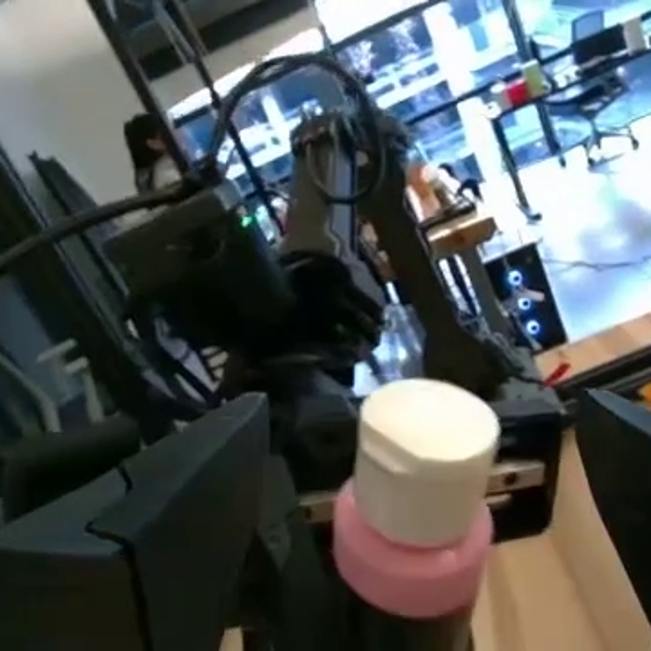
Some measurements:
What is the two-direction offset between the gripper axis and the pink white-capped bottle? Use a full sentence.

To aim the arm at the pink white-capped bottle, jog it 0.5 centimetres left and 1.4 centimetres down.

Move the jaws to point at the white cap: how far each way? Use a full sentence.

The sideways and vertical offset from the gripper's axis to the white cap is 0.2 centimetres left and 0.1 centimetres down.

